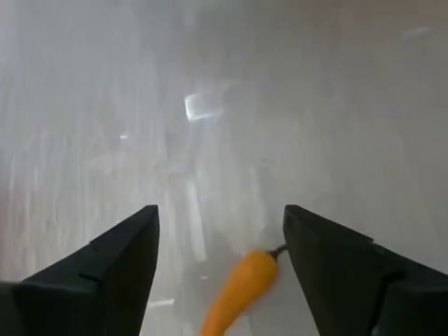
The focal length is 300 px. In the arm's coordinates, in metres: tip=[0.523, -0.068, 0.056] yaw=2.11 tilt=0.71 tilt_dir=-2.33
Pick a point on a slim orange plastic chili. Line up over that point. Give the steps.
Slim orange plastic chili: at (239, 291)
Going straight down, the gripper lands at: (237, 238)
Error right in the image ~ 0.000 m
Error up in the image ~ -0.024 m
Image right, in the arm's axes = (cos(yaw), sin(yaw)) = (cos(2.11), sin(2.11)) = (-0.513, 0.858)
Image up, in the arm's axes = (-sin(yaw), cos(yaw)) = (-0.858, -0.513)
Move = error right * image right + error up * image up = 0.000 * (-0.513, 0.858) + (-0.024) * (-0.858, -0.513) = (0.021, 0.012) m
Goal = tip + move = (0.523, -0.068) + (0.021, 0.012) = (0.544, -0.056) m
Length of the move = sqrt(0.021**2 + 0.012**2) = 0.024 m
Already lined up (within 0.02 m)? 0.024 >= 0.02, so no
